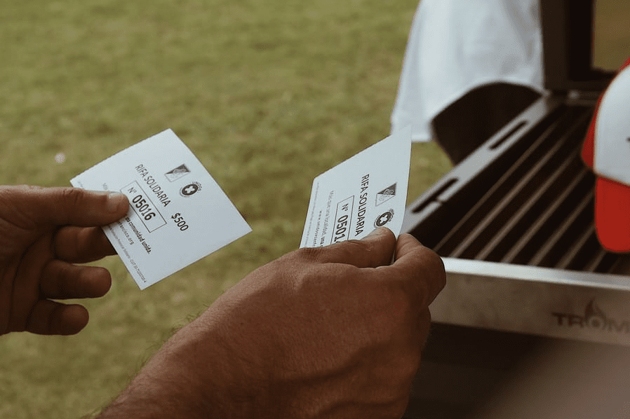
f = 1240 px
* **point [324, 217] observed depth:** 1.36m.
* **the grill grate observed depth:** 1.73m.
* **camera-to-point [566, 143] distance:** 1.88m.
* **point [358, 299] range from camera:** 1.21m.
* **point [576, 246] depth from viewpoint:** 1.66m.
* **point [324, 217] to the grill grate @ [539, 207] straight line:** 0.49m.
